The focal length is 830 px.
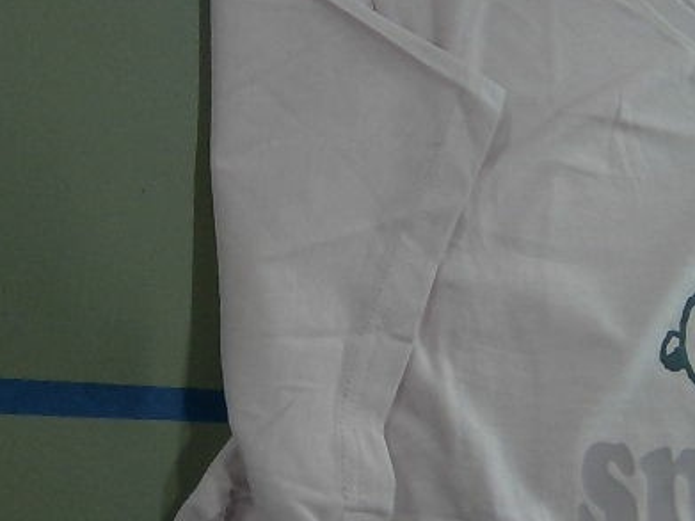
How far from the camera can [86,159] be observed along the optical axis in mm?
256

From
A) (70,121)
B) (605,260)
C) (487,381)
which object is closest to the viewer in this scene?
(70,121)

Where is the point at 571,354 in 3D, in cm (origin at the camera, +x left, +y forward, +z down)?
(-8.3, 30.6, 3.5)

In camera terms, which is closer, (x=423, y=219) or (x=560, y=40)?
(x=423, y=219)

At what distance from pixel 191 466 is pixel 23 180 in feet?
0.33

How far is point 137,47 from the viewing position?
270 millimetres

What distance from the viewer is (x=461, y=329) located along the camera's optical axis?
0.956 ft

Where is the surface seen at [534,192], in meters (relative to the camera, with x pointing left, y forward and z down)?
(-0.071, 0.315, -0.026)

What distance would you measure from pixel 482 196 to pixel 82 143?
0.14m

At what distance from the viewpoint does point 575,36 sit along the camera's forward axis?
0.34 meters

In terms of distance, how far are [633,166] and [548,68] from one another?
53mm

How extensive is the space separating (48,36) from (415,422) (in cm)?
17.2

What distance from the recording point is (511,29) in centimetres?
32.7

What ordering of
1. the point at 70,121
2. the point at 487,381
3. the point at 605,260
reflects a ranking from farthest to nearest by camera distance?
the point at 605,260 > the point at 487,381 > the point at 70,121

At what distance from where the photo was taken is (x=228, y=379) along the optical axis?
25.2cm

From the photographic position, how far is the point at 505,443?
289mm

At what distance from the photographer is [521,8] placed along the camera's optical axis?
332mm

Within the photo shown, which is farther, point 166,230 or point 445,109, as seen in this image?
point 445,109

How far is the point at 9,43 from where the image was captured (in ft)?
0.84

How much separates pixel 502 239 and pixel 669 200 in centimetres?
8.5

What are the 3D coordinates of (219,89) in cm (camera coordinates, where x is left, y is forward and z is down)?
(4.3, 27.7, -5.7)

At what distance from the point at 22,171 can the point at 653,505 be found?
24.8 centimetres
